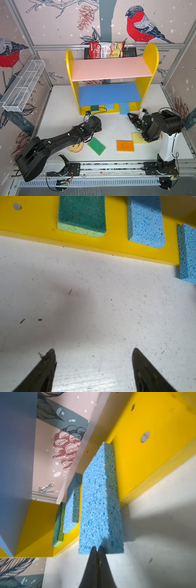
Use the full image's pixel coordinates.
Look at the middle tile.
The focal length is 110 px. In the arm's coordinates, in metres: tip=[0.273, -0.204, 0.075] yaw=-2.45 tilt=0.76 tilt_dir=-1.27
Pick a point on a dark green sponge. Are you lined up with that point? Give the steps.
Dark green sponge: pixel (82, 209)
Where the gripper would land, going straight down: (75, 339)
Offset right in the image ≈ -0.001 m
Offset up in the image ≈ 0.168 m
Image right, in the arm's axes = (cos(yaw), sin(yaw)) = (cos(-2.45), sin(-2.45)) = (-0.770, -0.638)
Image up, in the arm's axes = (-sin(yaw), cos(yaw)) = (0.638, -0.770)
Move = offset right · image right + offset up · image up = -0.001 · (-0.770, -0.638) + 0.168 · (0.638, -0.770) = (0.108, -0.129) m
New position = tip + move = (0.273, -0.204) + (0.108, -0.129) = (0.381, -0.333) m
Length of the move = √(0.108² + (-0.129)²) = 0.168 m
Lined up (within 0.02 m)? 0.168 ≥ 0.02, so no
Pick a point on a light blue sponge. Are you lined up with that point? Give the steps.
Light blue sponge: pixel (145, 218)
Where the gripper would land, going straight down: (75, 339)
Offset right in the image ≈ 0.119 m
Offset up in the image ≈ 0.194 m
Image right, in the arm's axes = (cos(yaw), sin(yaw)) = (cos(-2.45), sin(-2.45)) = (-0.770, -0.638)
Image up, in the arm's axes = (-sin(yaw), cos(yaw)) = (0.638, -0.770)
Move = offset right · image right + offset up · image up = 0.119 · (-0.770, -0.638) + 0.194 · (0.638, -0.770) = (0.032, -0.225) m
New position = tip + move = (0.273, -0.204) + (0.032, -0.225) = (0.305, -0.429) m
Length of the move = √(0.032² + (-0.225)²) = 0.227 m
Lined up (within 0.02 m)? 0.227 ≥ 0.02, so no
